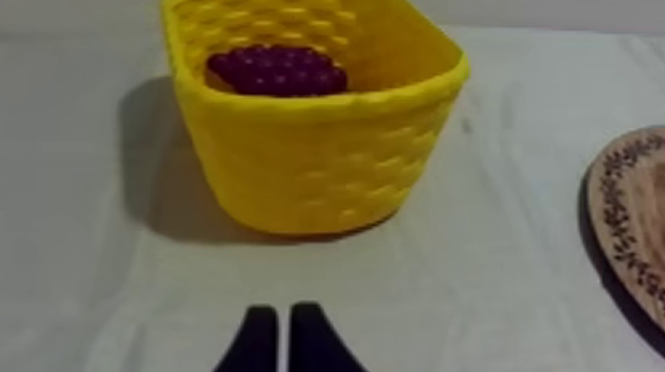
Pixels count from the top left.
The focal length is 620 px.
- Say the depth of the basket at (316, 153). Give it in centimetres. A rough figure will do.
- About 36 cm.
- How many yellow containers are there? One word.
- One
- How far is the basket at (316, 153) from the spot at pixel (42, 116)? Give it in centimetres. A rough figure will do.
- About 32 cm.
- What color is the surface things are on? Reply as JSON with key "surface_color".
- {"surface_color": "white"}
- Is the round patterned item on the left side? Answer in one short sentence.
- No, the round patterned item is on the right side.
